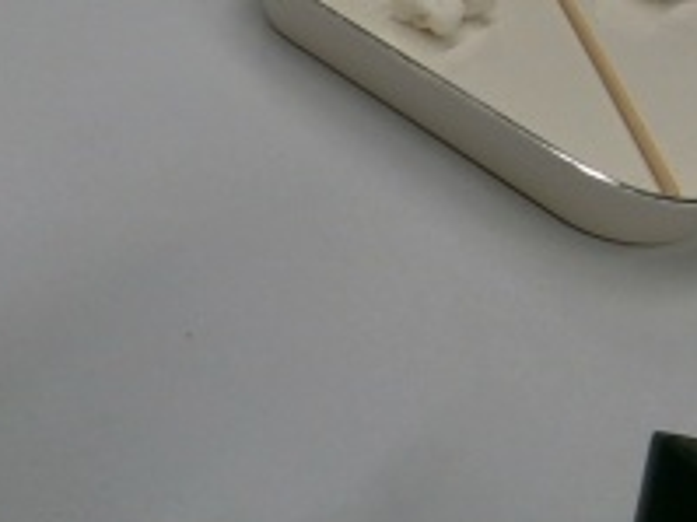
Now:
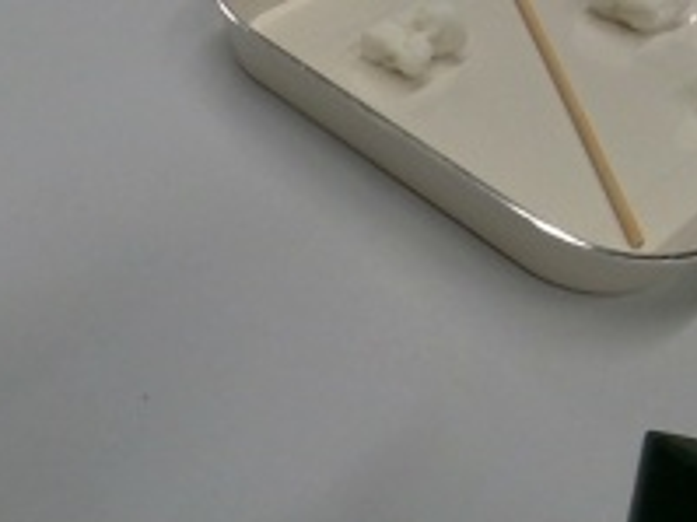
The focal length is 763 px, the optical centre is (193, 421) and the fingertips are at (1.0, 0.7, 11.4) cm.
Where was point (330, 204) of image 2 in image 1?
[367, 156]
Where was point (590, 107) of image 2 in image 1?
[619, 69]
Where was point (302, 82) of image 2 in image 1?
[339, 33]
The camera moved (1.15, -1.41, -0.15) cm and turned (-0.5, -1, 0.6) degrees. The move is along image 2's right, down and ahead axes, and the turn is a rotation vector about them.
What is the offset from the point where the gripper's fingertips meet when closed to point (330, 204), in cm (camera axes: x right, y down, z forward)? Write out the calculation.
Same point in image 1: (367, 156)
Lens distortion: small
Without the rotation = (367, 156) rotated by (0.5, 1, -0.6) degrees = (379, 146)
Parallax in y = 146 - 204 = -58 px
Pixels from centre = 146 - 421 = -275 px
Depth = (focal length · move down - pixels from centre · move ahead) / parallax = (763 · (-1.41) - (-275) · (-0.15)) / (-58) = (-1075.83 - 41.25) / (-58) = -1117.08 / (-58) = 19.3 cm
Right of the camera = (x - centre x) · depth / focal length = (330 - 193) · 19.3 / 763 = 3.5 cm
Down from the camera = (y - centre y) · depth / focal length = (204 - 421) · 19.3 / 763 = -5.5 cm
Offset = (right, down, depth) - fingertips = (3.5, -5.5, 19.3) - (1.0, 0.7, 11.4) = (2.5, -6.2, 7.9) cm
Would the fingertips close on that exact spot? no
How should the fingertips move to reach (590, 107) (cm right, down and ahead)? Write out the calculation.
Same point in image 1: (619, 69)
Lens distortion: small
Without the rotation = (619, 69) rotated by (0.5, 1, -0.6) degrees = (635, 53)
Parallax in y = 53 - 107 = -54 px
Pixels from centre = 53 - 421 = -368 px
Depth = (focal length · move down - pixels from centre · move ahead) / parallax = (763 · (-1.41) - (-368) · (-0.15)) / (-54) = (-1075.83 - 55.2) / (-54) = -1131.03 / (-54) = 20.9 cm
Right of the camera ≈ 11.0 cm
Down from the camera ≈ -8.7 cm
Offset = (right, down, depth) - fingertips = (11.0, -8.7, 20.9) - (1.0, 0.7, 11.4) = (10.0, -9.4, 9.5) cm
Would the fingertips close on that exact spot? no
